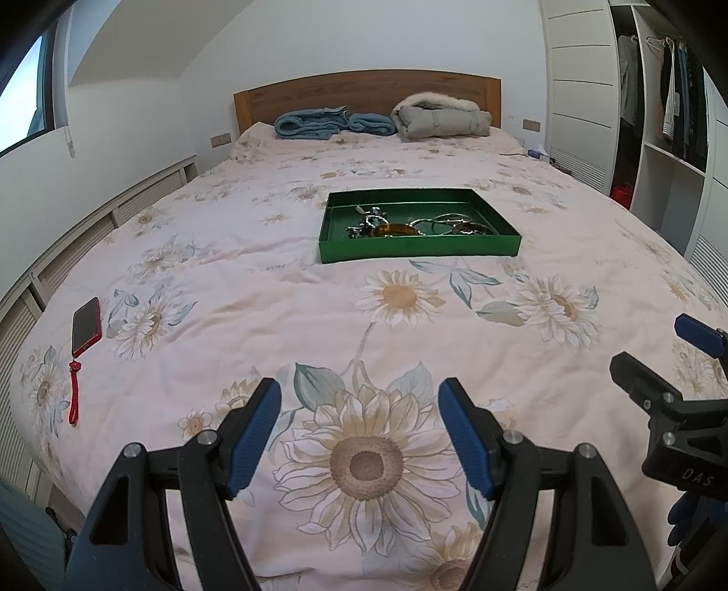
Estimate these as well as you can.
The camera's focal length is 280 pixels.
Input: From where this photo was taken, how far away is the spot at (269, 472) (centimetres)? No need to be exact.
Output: 18
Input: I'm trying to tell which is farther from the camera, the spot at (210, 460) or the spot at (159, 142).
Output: spot at (159, 142)
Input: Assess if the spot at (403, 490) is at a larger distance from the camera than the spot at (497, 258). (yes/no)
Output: No.
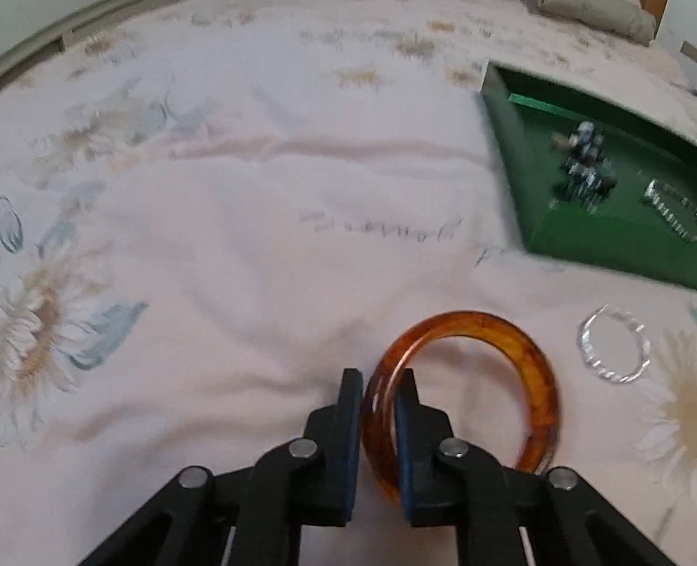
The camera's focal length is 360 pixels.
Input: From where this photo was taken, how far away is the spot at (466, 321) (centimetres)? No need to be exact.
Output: 12
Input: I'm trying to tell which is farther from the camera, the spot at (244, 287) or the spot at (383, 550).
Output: spot at (244, 287)
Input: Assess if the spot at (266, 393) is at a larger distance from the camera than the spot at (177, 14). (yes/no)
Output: No.
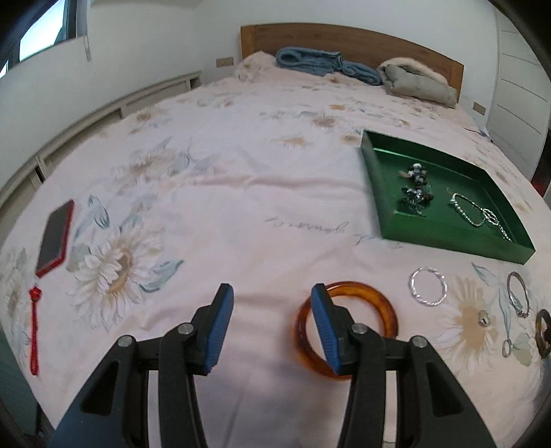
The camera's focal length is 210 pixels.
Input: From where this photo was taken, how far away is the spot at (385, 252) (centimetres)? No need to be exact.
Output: 18
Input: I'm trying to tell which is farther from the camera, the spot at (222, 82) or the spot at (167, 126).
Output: spot at (222, 82)
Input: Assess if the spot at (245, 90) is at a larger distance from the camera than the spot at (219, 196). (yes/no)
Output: Yes.
